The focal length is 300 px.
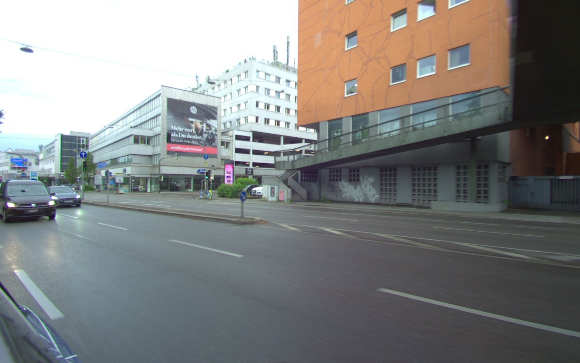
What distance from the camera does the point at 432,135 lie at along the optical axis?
1743 cm

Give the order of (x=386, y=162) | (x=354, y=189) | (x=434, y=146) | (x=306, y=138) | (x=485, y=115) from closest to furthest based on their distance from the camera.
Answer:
(x=485, y=115) → (x=434, y=146) → (x=386, y=162) → (x=354, y=189) → (x=306, y=138)

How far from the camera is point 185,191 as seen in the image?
6036 centimetres

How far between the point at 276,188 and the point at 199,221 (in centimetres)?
1654

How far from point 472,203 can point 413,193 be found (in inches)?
163

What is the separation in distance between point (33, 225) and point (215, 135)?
50.0 metres

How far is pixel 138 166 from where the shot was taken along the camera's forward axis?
5609cm

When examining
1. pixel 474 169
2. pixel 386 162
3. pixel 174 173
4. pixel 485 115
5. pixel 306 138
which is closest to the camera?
pixel 485 115

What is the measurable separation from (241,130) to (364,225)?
60.1 metres

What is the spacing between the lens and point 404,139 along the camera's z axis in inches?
733

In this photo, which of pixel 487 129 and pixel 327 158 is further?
pixel 327 158

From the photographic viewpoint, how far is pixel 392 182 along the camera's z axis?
22.9 metres

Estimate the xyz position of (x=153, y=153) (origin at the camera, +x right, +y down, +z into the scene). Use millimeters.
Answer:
(-25368, -5071, 57871)

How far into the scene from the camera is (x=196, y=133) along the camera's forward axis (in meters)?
57.9

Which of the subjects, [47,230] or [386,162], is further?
[386,162]

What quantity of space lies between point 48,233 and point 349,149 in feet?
58.0

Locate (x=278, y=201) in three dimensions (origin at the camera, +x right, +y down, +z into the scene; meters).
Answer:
(-0.66, 1.93, 28.49)

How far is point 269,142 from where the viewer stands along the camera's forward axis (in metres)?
77.0

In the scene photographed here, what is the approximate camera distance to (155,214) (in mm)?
15438

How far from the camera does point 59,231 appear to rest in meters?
10.2

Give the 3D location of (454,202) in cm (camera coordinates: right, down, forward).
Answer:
(1035, 131, 1846)

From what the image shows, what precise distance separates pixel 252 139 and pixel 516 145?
168 feet

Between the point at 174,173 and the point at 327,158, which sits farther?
the point at 174,173
